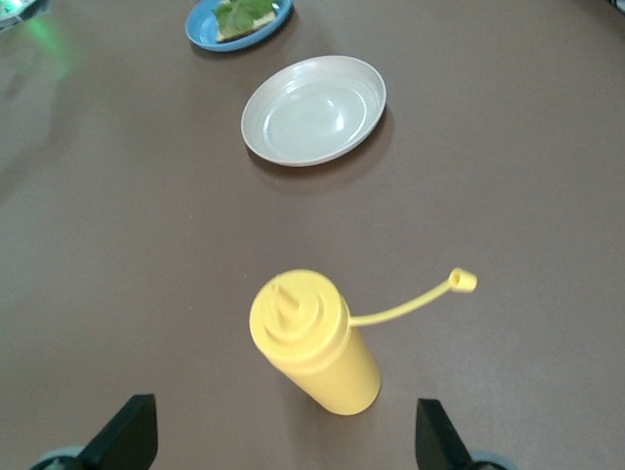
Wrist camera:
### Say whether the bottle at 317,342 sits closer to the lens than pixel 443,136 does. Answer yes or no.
yes

